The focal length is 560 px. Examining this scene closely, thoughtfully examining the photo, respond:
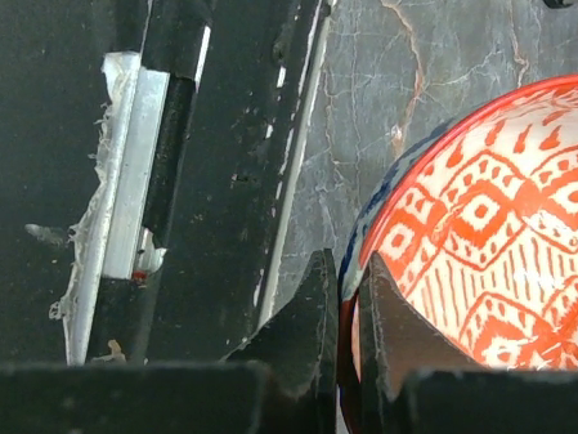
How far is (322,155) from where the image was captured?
8.62 inches

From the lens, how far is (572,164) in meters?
0.14

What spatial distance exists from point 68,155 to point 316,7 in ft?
0.33

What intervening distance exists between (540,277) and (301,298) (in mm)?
88

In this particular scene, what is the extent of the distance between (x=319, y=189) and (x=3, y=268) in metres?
0.11

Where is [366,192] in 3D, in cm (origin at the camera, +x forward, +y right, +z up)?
(23.2, 3.3, 1.0)

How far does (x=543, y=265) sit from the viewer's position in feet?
0.52

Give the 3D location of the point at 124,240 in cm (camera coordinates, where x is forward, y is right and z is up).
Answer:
(19.0, -5.3, -0.7)

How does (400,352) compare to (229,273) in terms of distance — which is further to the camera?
(229,273)

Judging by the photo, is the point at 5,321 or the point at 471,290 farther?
the point at 5,321

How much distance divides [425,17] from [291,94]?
2.79 inches

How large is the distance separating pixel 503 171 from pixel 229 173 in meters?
0.10

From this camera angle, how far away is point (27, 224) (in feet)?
0.57

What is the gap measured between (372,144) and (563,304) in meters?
0.10

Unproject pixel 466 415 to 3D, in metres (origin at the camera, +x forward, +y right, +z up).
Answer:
(0.032, 0.010, -0.012)

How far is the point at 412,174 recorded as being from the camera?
114 millimetres

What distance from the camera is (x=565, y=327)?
0.16 m

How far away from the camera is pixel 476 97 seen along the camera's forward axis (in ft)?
0.81

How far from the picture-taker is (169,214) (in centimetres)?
19.6

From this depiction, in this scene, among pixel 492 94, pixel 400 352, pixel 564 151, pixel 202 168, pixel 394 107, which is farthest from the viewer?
pixel 492 94

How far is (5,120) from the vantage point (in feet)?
0.54

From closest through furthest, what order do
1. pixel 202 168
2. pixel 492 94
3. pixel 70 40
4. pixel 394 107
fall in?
pixel 70 40
pixel 202 168
pixel 394 107
pixel 492 94

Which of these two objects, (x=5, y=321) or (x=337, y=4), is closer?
(x=5, y=321)
